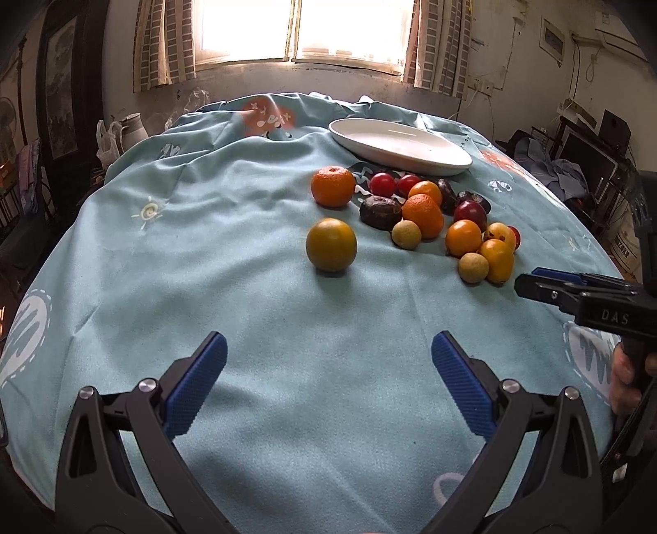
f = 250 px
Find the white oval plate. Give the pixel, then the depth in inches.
[400, 146], 17 inches
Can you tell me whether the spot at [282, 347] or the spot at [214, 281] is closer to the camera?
the spot at [282, 347]
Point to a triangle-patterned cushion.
There isn't a triangle-patterned cushion in this view.
